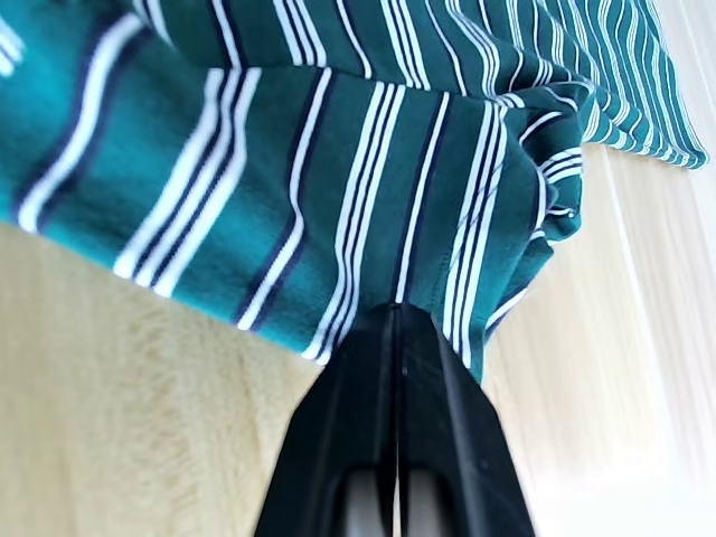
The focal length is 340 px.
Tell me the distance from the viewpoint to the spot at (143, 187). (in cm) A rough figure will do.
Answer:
7 centimeters from the camera.
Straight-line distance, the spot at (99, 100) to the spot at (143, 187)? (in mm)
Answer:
I'd say 19 millimeters.
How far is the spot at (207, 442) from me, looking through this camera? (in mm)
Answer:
Its depth is about 85 millimeters.
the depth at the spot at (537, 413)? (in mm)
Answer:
Its depth is about 150 millimeters.
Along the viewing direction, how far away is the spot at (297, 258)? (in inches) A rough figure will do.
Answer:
Around 3 inches.
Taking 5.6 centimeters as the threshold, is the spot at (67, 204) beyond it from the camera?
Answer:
yes
